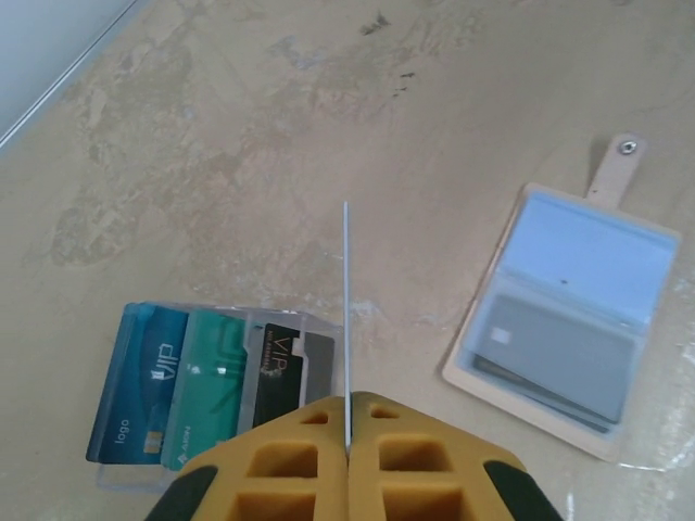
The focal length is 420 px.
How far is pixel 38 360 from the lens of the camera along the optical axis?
0.325 m

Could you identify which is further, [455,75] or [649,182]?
[455,75]

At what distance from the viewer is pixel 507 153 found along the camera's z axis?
33.0 centimetres

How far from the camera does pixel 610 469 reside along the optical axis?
23.9 centimetres

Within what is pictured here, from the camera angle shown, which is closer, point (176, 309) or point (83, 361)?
point (176, 309)

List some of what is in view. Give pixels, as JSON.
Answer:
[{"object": "clear stand", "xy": [217, 380]}]

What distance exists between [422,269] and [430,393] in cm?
8.5

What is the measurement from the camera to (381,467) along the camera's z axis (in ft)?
0.227

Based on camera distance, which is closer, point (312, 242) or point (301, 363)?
point (301, 363)

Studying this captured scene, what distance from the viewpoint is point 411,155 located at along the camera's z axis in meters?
0.344

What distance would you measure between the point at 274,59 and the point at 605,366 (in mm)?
380

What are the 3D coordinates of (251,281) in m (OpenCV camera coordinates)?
(-0.070, 0.018, 0.323)

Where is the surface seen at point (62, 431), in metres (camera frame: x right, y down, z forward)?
(-0.201, 0.124, 0.300)

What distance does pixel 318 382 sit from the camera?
0.870 ft

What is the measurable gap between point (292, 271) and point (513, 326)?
15.9 cm

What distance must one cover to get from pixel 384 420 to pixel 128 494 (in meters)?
0.278

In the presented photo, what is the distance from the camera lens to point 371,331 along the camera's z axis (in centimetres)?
29.3

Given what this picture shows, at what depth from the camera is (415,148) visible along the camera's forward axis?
0.346 m
